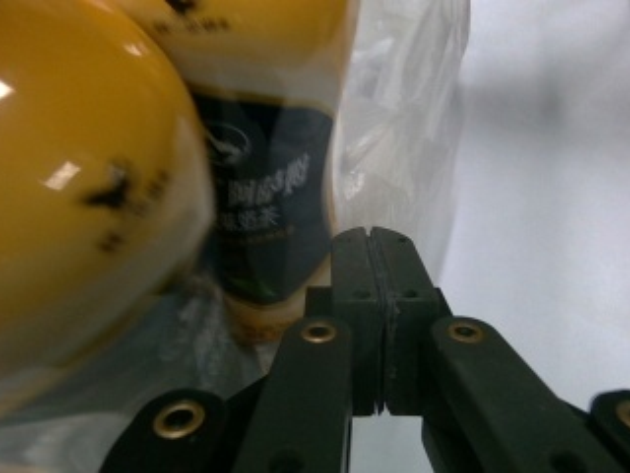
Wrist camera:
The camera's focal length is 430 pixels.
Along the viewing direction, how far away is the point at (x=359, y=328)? ~7.6 cm
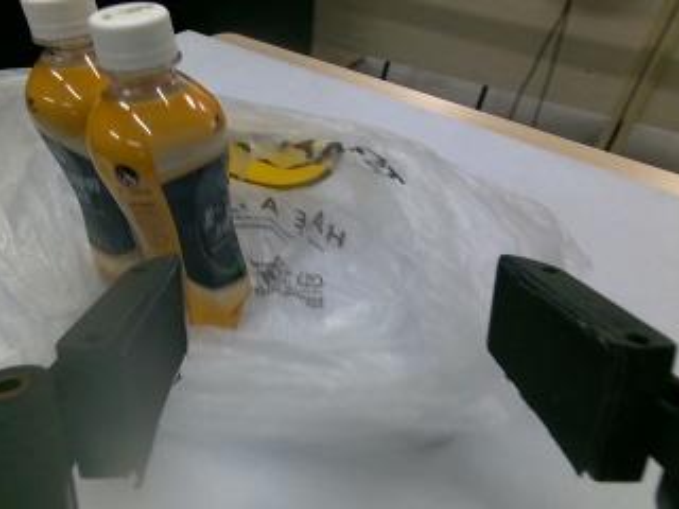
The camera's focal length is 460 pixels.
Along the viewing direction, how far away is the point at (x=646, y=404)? ~7.5 cm
